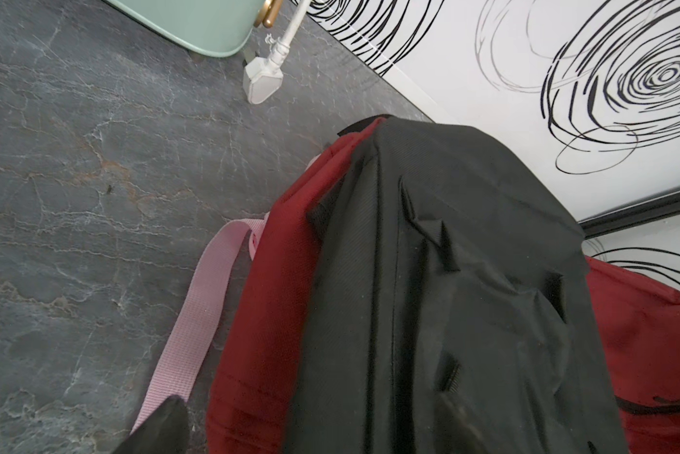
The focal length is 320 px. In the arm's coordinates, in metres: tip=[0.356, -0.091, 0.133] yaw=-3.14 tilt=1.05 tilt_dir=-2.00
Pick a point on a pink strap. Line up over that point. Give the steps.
Pink strap: pixel (181, 360)
Where the gripper would land: (179, 396)
Error right in the image ≈ -0.003 m
Error up in the image ≈ 0.018 m
Image right, in the arm's axes = (cos(yaw), sin(yaw)) = (cos(-3.14), sin(-3.14)) = (-1.000, -0.002)
Image up, in the arm's axes = (-sin(yaw), cos(yaw)) = (0.002, -1.000)
Move = error right * image right + error up * image up = -0.003 * (-1.000, -0.002) + 0.018 * (0.002, -1.000) = (0.003, -0.018) m
Goal = tip + move = (0.356, -0.091) + (0.003, -0.018) = (0.359, -0.109) m
Length of the move = sqrt(0.003^2 + (-0.018)^2) = 0.018 m
Lined up to begin with (within 0.02 m)? 0.018 < 0.02, so yes
